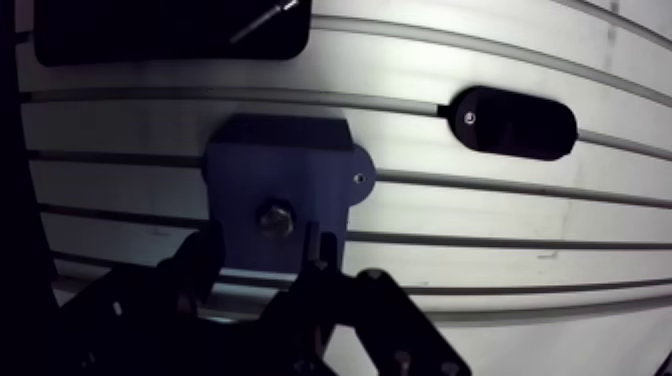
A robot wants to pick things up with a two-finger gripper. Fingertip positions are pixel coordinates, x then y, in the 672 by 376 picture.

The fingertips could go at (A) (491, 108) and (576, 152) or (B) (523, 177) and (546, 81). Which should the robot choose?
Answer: B

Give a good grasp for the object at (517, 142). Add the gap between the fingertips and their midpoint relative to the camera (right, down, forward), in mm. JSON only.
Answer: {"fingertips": [[523, 171], [541, 87]], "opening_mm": 63, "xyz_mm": [143, -48, 243]}

